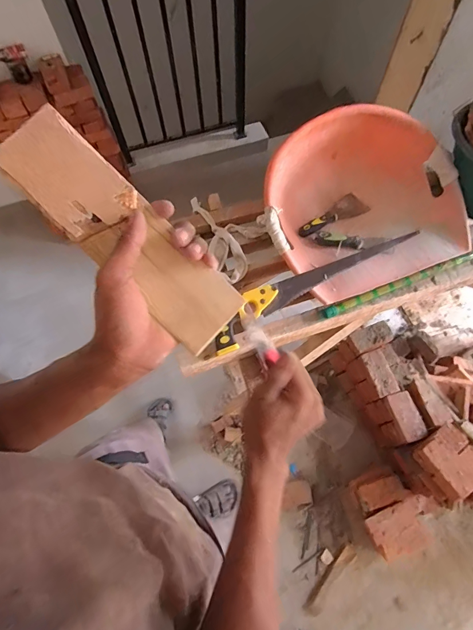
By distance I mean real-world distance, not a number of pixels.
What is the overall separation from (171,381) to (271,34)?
1.673m

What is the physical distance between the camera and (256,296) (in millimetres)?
732

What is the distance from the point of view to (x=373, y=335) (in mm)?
1298

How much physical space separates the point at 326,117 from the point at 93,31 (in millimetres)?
1158

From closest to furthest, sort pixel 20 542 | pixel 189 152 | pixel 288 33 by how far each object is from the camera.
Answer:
pixel 20 542 < pixel 288 33 < pixel 189 152

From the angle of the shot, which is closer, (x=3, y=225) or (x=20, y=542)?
(x=20, y=542)

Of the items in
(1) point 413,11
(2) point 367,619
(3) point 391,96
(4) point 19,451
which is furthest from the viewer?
(2) point 367,619

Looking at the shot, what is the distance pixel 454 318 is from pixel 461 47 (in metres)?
1.134

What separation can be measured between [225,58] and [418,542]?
2.151 meters

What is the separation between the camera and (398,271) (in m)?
0.768

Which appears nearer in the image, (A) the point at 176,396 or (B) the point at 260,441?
(B) the point at 260,441

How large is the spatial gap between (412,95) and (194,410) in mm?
1304

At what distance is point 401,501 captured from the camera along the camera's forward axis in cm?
118.4

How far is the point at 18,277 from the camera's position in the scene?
72.53 inches

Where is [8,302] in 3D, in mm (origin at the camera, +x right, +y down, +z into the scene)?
(-1143, -65, 1828)

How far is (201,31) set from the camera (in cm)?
156.0

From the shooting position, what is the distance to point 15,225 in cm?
184.0

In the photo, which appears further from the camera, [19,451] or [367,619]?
[367,619]

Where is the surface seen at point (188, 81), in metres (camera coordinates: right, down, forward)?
(-0.236, -1.149, 1.753)

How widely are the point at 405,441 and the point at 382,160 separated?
872 mm

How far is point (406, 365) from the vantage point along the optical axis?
1360 mm

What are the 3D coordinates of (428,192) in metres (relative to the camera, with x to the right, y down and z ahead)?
(0.466, -0.297, 0.846)

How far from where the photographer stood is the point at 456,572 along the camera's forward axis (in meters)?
1.211
